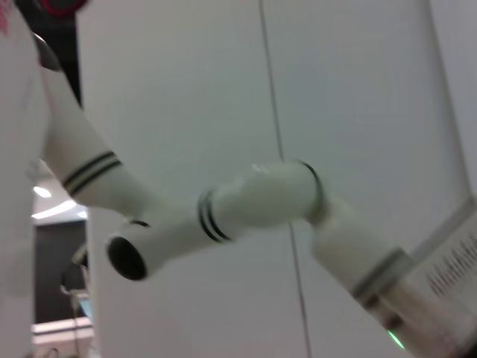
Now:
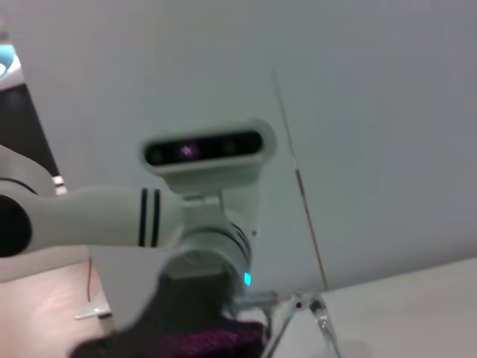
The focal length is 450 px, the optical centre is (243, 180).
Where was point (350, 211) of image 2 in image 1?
[344, 335]
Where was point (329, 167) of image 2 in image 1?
[327, 292]
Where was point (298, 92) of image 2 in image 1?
[306, 226]
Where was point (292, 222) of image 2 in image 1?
[293, 340]
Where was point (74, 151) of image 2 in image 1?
hidden
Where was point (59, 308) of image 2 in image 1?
out of view
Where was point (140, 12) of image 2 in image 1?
[192, 152]
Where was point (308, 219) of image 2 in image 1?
[308, 339]
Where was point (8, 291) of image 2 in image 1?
out of view
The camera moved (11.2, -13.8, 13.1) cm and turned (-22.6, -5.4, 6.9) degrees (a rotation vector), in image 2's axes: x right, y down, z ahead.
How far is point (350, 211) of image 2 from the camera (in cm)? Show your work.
Same point in image 1: (344, 335)
Lens distortion: small
Corrected for the turn = (344, 335) rotated by (22.6, 5.4, -6.9) degrees = (391, 138)
Parallax in y = 138 - 211 = -73 px
Pixels from centre = 138 - 180 = -42 px
Depth = (focal length · move down - pixels from centre · move ahead) / parallax = (450 · (-13.8) - (-42) · 13.1) / (-73) = (-6210 - (-550.2)) / (-73) = -5659.8 / (-73) = 77.5 cm
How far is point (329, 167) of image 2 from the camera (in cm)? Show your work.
Same point in image 1: (327, 292)
Lens distortion: small
Corrected for the turn = (327, 292) rotated by (22.6, 5.4, -6.9) degrees = (373, 99)
Parallax in y = 99 - 167 = -68 px
Pixels from centre = 99 - 180 = -81 px
Depth = (focal length · move down - pixels from centre · move ahead) / parallax = (450 · (-13.8) - (-81) · 13.1) / (-68) = (-6210 - (-1061.1)) / (-68) = -5148.9 / (-68) = 75.7 cm
